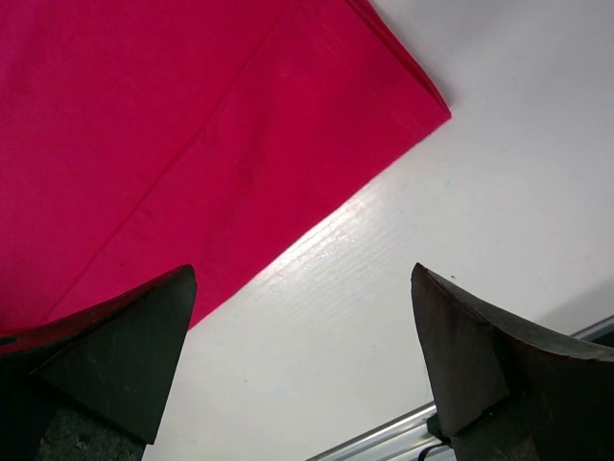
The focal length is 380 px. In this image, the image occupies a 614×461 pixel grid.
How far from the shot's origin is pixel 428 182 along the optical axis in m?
0.245

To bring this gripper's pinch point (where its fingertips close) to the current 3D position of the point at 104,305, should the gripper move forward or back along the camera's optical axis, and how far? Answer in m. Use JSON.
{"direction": "back", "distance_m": 0.048}

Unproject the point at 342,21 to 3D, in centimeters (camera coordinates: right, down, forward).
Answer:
(1.5, -11.1, 20.0)

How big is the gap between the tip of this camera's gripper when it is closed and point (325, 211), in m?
0.120

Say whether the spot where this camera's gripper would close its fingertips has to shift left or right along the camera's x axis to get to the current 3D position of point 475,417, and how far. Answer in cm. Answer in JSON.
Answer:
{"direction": "right", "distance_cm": 4.4}

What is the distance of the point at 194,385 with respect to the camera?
0.389 metres

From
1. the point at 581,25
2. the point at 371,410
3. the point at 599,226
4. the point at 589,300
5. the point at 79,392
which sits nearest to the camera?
the point at 79,392

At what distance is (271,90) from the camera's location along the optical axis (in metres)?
0.224

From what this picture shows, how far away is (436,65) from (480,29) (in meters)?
0.027

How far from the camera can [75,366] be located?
0.077m

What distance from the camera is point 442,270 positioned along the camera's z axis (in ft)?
0.917

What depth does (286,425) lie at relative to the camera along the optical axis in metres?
0.408

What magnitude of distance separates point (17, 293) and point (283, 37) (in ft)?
1.101

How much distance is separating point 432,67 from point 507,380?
0.598 ft

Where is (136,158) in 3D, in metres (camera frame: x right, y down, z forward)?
(-0.123, -0.048, 0.259)

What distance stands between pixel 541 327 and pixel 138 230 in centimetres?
28.0

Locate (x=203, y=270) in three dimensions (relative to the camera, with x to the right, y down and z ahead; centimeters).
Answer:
(-9.0, 3.4, 30.4)

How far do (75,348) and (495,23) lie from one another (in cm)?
22.8

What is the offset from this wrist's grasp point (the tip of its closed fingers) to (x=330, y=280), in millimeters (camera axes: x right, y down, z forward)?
(18, 22, 147)

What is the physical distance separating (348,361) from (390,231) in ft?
0.470

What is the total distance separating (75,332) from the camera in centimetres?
8.2

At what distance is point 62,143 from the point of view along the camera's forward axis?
259 millimetres

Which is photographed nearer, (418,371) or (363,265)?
(363,265)

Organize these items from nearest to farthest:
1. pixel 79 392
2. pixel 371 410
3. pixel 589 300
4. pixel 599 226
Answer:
pixel 79 392
pixel 599 226
pixel 589 300
pixel 371 410

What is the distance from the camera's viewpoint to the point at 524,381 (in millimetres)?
68

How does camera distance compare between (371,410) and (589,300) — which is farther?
(371,410)

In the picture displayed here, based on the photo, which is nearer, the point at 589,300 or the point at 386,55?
the point at 386,55
